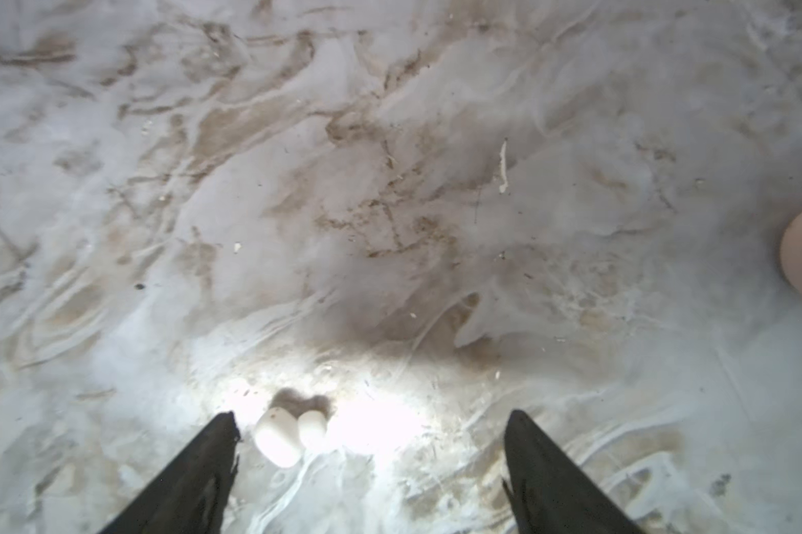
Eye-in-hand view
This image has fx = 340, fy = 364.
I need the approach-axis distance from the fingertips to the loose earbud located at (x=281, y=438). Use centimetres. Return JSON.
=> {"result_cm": 2.8}
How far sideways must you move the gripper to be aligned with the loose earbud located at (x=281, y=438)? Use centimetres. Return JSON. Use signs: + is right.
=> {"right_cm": -3.6}
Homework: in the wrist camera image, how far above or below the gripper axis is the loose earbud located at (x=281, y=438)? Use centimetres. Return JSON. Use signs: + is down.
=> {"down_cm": 4.5}
